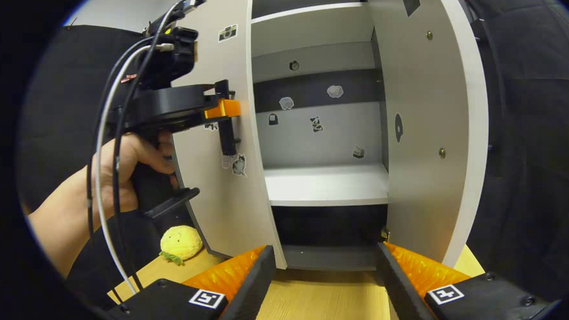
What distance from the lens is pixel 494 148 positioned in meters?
0.483

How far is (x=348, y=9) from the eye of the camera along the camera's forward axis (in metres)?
0.312

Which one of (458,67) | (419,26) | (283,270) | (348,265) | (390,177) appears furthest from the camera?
(283,270)

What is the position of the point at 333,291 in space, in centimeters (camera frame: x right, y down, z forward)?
(10.7, 39.1, 42.3)

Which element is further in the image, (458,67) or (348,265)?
(348,265)

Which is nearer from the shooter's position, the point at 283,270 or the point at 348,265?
the point at 348,265

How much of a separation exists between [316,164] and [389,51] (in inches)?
18.08

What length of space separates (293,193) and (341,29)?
0.483 metres

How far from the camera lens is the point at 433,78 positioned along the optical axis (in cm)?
10.6

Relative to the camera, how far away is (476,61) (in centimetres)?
5.8

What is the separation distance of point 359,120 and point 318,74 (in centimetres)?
20.1

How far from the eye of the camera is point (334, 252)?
1.480 feet

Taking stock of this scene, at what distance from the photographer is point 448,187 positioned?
10.2 cm

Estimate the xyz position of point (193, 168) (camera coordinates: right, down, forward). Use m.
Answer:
(-0.195, 0.021, 0.411)

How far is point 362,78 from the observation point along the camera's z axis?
1.723ft

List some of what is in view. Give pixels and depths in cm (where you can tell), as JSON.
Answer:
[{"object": "white shelf", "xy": [327, 184], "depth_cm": 45.7}, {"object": "wooden floor", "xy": [321, 318]}, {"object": "cabinet", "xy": [321, 113], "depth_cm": 59.2}, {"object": "yellow plush toy", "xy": [180, 243], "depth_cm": 59.2}]

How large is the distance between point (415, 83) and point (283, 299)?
57.8 cm

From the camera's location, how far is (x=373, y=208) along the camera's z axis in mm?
621
